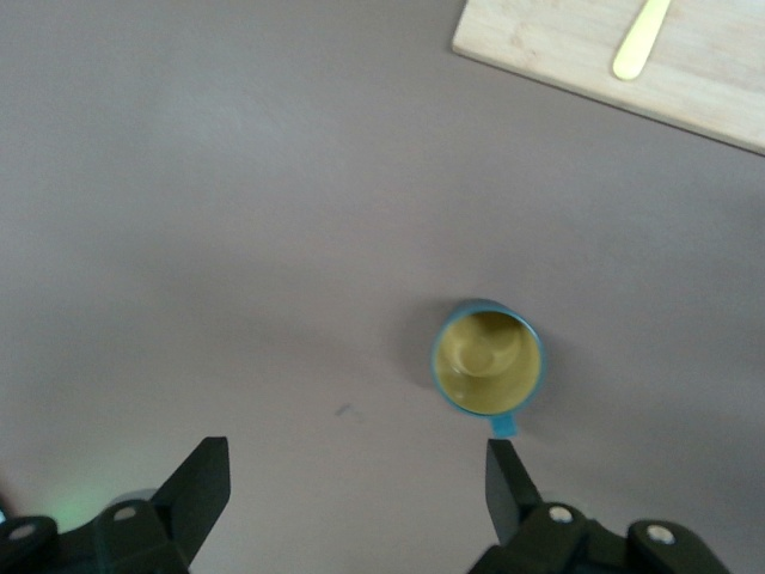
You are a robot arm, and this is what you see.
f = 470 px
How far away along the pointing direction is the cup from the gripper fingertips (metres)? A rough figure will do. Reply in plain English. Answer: The approach depth from the fingertips to the cup is about 0.27 metres.
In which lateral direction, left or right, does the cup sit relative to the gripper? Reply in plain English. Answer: Relative to my fingers, the cup is on my right.
